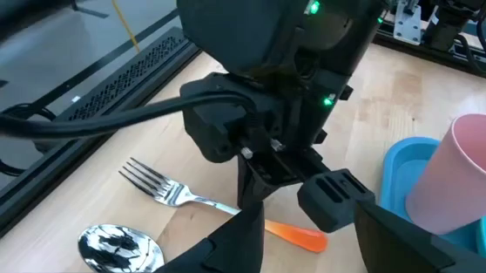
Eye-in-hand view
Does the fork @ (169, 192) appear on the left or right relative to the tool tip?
left

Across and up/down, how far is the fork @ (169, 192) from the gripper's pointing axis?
left by 12.0 cm, down by 6.9 cm

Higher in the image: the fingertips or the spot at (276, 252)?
the fingertips

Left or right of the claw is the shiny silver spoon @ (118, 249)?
left

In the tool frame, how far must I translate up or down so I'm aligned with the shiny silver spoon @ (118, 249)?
down by 8.4 cm

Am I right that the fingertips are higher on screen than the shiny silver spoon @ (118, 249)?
yes

